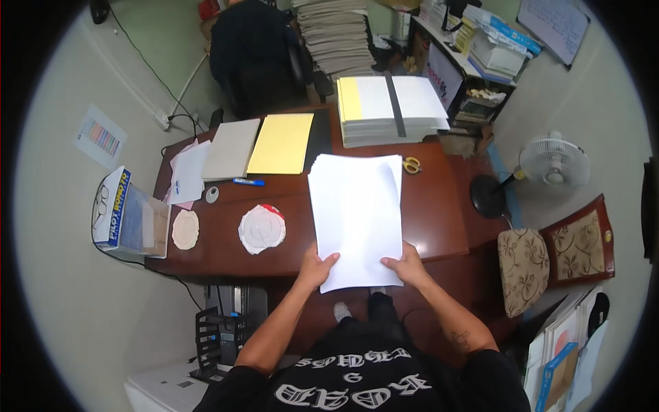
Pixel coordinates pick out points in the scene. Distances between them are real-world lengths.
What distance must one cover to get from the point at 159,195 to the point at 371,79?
42.40 inches

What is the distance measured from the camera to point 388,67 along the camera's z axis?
1770 mm

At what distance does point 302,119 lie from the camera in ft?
2.585

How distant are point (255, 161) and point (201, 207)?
0.293 m

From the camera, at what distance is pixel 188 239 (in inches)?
26.59

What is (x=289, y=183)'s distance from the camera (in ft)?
2.325

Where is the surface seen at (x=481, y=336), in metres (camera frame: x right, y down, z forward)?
(0.284, 0.245, 0.278)

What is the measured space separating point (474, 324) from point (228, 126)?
1084mm

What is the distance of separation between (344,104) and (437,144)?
0.386 metres

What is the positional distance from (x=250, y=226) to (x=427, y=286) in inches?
22.11

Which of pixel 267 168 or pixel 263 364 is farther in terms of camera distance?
pixel 267 168

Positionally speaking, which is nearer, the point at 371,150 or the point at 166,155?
the point at 371,150

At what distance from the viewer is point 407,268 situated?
1.370 ft

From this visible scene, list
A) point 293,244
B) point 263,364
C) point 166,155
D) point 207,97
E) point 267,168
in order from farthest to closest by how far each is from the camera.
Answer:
point 207,97, point 166,155, point 267,168, point 293,244, point 263,364

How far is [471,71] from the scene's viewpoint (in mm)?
912

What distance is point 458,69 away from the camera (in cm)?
97.3

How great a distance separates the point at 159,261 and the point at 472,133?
226.2 cm

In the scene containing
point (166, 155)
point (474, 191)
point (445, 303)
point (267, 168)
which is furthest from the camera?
point (474, 191)

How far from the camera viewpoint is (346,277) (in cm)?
48.4

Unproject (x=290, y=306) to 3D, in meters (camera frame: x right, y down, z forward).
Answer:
(-0.094, 0.199, 0.394)

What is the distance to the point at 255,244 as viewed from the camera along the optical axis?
64.8 cm

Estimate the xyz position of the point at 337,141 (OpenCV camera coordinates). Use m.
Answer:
(0.006, -0.241, 0.725)

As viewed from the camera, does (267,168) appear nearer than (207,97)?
Yes
